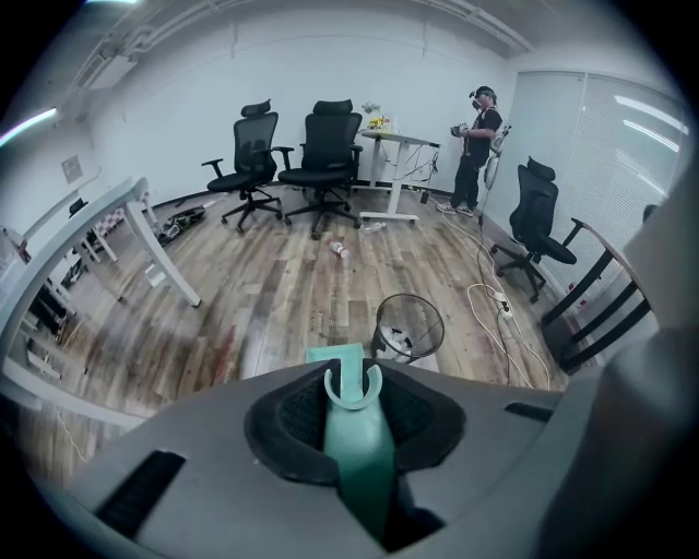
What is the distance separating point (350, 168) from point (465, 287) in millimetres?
1219

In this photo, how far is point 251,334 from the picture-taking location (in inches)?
27.22

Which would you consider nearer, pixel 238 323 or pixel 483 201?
pixel 238 323

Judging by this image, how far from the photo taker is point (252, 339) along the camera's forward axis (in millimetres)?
678

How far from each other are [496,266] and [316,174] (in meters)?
1.653

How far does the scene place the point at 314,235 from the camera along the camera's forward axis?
1195 millimetres

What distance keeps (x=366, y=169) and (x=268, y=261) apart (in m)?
1.960

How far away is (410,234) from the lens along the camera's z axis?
4.508 ft

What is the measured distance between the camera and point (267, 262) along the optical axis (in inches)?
40.29

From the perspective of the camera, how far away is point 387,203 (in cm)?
181.5

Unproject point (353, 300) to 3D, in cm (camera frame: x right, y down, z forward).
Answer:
(1.3, 11.7, 86.5)

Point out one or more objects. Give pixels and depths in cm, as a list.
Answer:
- trash can (409,324): 72.8 cm

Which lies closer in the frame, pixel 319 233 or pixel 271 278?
pixel 271 278

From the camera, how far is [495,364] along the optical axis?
0.626 metres

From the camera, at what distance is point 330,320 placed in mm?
780

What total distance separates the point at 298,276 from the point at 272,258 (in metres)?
0.275

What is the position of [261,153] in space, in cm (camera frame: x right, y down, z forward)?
(-68.0, -95.8, 98.4)

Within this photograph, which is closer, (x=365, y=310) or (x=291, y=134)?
(x=365, y=310)
